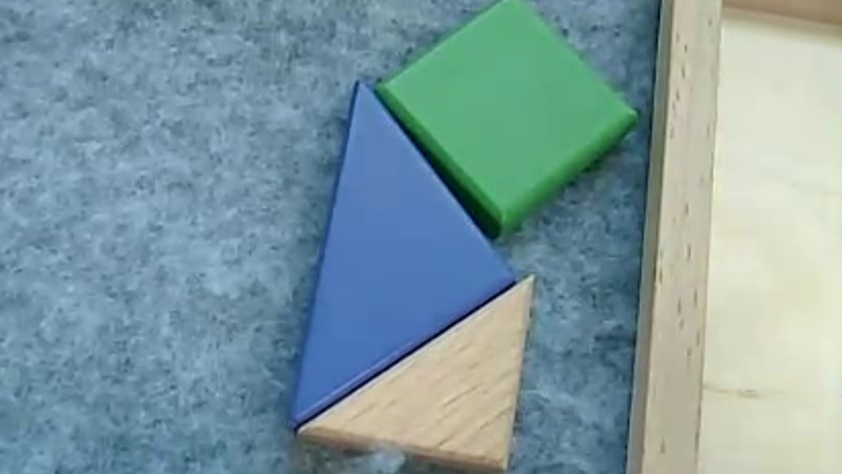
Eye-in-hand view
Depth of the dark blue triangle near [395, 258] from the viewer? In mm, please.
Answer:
The camera sees the dark blue triangle near [395, 258] at a depth of 152 millimetres.
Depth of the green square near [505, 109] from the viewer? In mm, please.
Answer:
The camera sees the green square near [505, 109] at a depth of 160 millimetres.
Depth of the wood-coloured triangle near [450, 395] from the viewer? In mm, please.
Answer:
The camera sees the wood-coloured triangle near [450, 395] at a depth of 146 millimetres.
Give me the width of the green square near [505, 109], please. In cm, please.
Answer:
The true width of the green square near [505, 109] is 3.3 centimetres.
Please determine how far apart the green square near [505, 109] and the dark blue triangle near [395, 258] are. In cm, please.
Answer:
The Euclidean distance from the green square near [505, 109] to the dark blue triangle near [395, 258] measures 3.4 centimetres.
